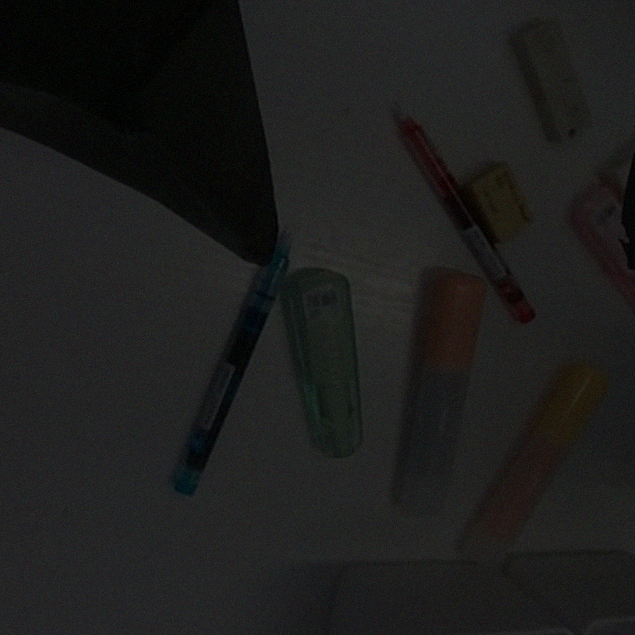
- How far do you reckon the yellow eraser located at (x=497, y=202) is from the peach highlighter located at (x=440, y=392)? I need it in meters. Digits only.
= 0.092
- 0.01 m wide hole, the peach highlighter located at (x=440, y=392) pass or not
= no
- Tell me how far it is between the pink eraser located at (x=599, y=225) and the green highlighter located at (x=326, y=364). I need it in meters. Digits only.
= 0.152
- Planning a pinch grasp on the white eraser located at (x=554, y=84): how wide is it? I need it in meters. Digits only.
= 0.024
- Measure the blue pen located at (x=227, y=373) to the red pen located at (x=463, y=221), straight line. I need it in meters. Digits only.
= 0.126
